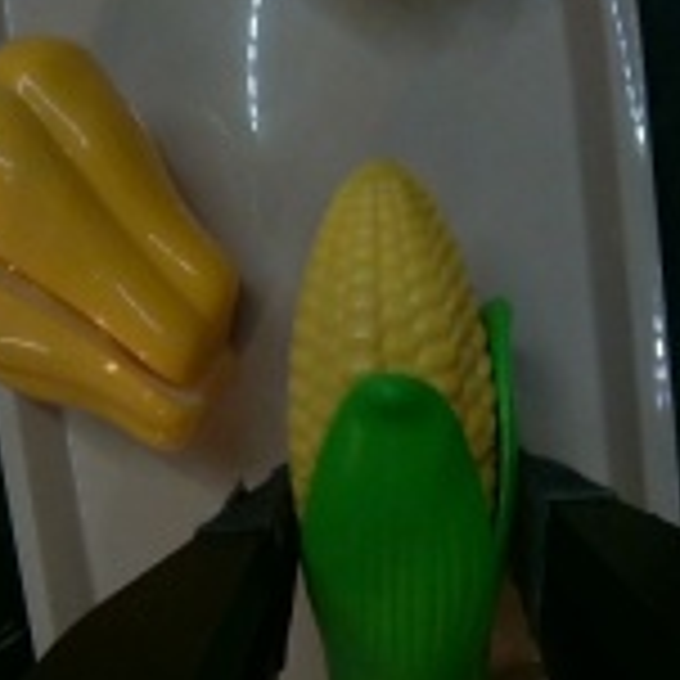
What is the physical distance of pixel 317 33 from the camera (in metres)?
0.166

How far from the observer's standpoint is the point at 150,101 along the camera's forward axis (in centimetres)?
17.5

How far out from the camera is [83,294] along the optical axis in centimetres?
13.8

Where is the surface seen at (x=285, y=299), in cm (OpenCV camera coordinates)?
(-1.3, -0.7, 16.9)

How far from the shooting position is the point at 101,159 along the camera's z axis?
0.140 m

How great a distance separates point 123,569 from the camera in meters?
0.182

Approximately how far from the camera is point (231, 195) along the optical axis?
172 mm

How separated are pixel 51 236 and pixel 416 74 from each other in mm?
82

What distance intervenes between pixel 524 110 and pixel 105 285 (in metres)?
0.092

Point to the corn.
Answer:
[403, 412]

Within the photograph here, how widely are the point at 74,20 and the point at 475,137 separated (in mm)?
100

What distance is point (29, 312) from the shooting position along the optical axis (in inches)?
5.43

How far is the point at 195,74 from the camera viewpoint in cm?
17.3

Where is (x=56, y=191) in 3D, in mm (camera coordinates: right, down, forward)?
(-53, -21, 135)

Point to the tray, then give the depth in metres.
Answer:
(105, 493), 0.182 metres

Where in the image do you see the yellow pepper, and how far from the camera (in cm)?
(69, 231), 13.6 cm
